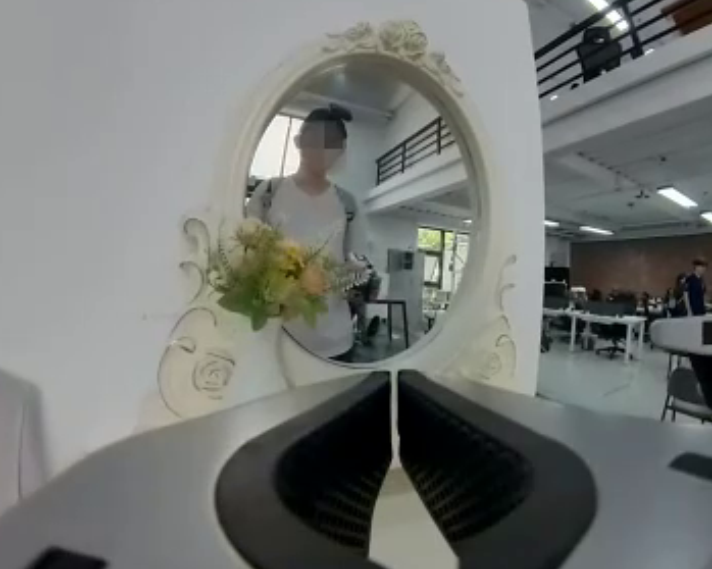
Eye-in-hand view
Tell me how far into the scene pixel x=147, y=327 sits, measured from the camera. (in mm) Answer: Looks like 414 mm.
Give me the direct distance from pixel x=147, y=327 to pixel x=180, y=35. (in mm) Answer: 454 mm or so.
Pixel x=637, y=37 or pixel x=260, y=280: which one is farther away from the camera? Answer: I think pixel x=637, y=37.
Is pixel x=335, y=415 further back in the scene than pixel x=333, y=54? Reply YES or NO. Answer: NO
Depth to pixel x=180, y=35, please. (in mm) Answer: I'd estimate 366 mm.
